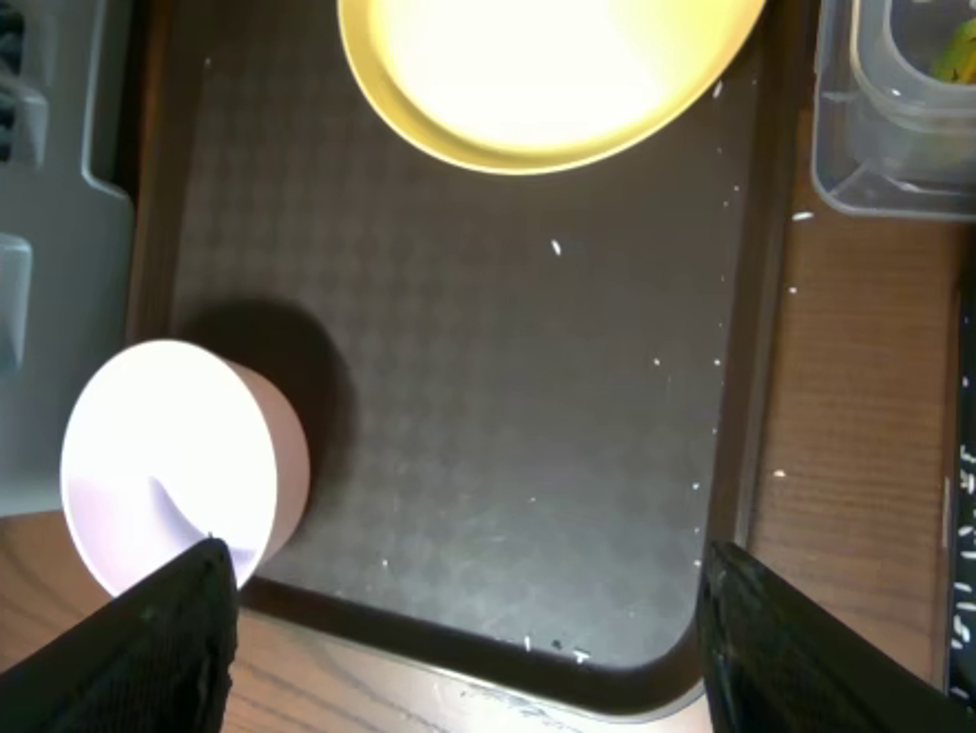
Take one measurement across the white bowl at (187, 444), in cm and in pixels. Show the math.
Real span ≈ 11.7 cm
Opposite edges: (62, 473), (307, 455)
Apparent span = √((307 − 62)² + (473 − 455)²) = 246 px
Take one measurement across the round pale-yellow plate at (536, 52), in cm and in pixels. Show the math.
Real span ≈ 16.1 cm
Opposite edges: (350, 59), (729, 59)
Apparent span = 729 − 350 = 379 px
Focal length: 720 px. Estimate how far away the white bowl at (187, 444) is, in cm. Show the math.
Distance = focal length × real span / apparent span = 720 × 11.7 / 246 = 34.2 cm
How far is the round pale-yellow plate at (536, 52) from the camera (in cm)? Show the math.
Distance = focal length × real span / apparent span = 720 × 16.1 / 379 = 30.6 cm
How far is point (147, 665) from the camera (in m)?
0.079
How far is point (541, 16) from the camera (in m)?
0.308
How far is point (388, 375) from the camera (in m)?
0.330
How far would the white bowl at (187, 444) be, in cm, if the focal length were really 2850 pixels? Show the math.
Distance = focal length × real span / apparent span = 2850 × 11.7 / 246 = 135.5 cm
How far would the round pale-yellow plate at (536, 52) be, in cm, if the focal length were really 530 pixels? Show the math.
Distance = focal length × real span / apparent span = 530 × 16.1 / 379 = 22.5 cm
